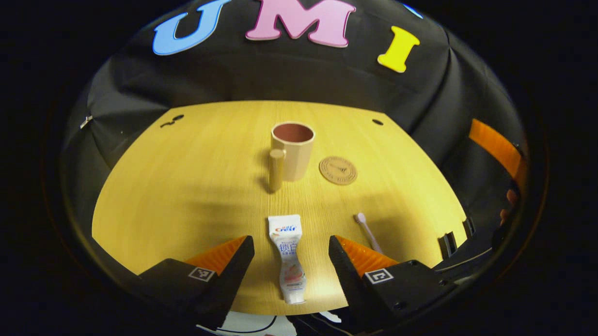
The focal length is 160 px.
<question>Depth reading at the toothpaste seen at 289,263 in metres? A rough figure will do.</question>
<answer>Approximately 0.18m</answer>
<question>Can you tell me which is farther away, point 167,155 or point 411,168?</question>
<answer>Point 411,168</answer>
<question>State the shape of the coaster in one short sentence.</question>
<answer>The coaster is round.</answer>
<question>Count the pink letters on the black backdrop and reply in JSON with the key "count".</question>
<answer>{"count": 1}</answer>
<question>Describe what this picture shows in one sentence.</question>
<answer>A fisheye view shows a two-fingered gripper over a light wooden table holding a toothpaste tube, a toothbrush, a mug-like cup and a coaster, with colorful letters on a black backdrop behind it.</answer>
